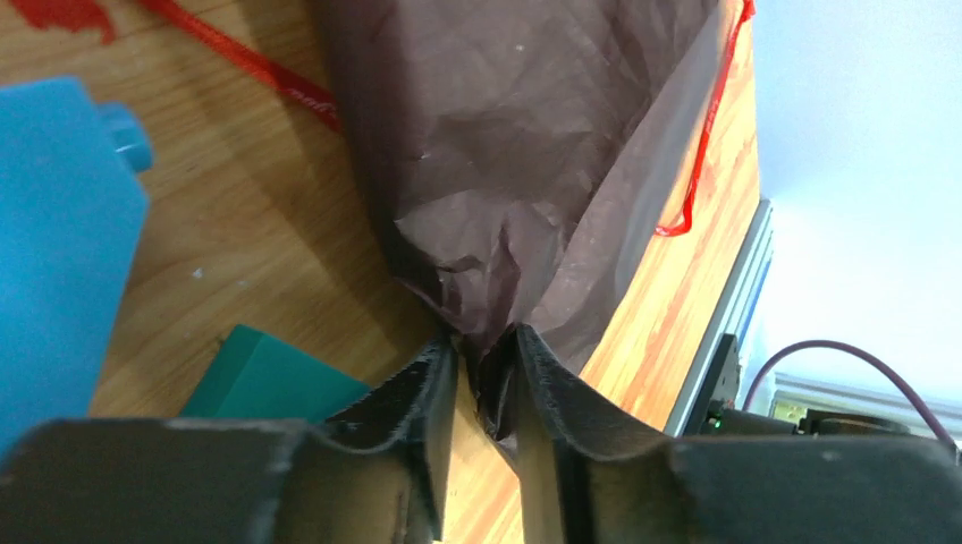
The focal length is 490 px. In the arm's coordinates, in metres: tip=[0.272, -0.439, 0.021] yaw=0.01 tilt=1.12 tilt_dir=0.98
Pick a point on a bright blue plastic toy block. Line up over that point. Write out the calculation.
Bright blue plastic toy block: at (75, 147)
Where the gripper would land: (456, 329)
Offset right in the picture ≈ -0.101 m
Offset up in the picture ≈ 0.036 m
Picture right, in the arm's axes = (cos(yaw), sin(yaw)) = (cos(0.01), sin(0.01)) = (1.000, 0.010)
Picture up, in the arm's axes = (-sin(yaw), cos(yaw)) = (-0.010, 1.000)
Move = offset right × picture right + offset up × picture up = -0.101 × (1.000, 0.010) + 0.036 × (-0.010, 1.000) = (-0.101, 0.035) m
Target = tip + move = (0.272, -0.439) + (-0.101, 0.035) = (0.171, -0.404) m
Distance to move = √((-0.101)² + 0.035²) = 0.107 m
Already lined up (within 0.02 m)? 0.107 ≥ 0.02, so no
